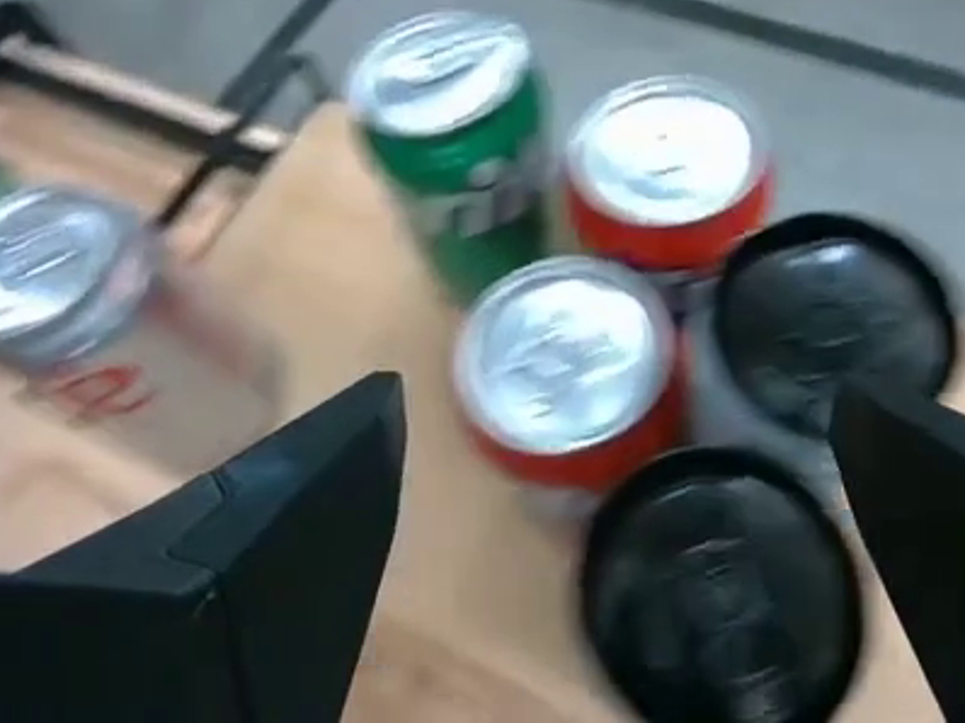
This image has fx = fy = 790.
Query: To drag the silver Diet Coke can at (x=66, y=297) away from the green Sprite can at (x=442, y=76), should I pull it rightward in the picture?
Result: no
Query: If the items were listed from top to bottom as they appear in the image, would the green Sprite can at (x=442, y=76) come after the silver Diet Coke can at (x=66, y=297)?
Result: no
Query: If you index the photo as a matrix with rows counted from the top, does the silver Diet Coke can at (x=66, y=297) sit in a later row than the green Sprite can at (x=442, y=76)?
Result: yes
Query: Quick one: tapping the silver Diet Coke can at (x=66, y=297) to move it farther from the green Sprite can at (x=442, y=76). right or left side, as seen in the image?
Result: right
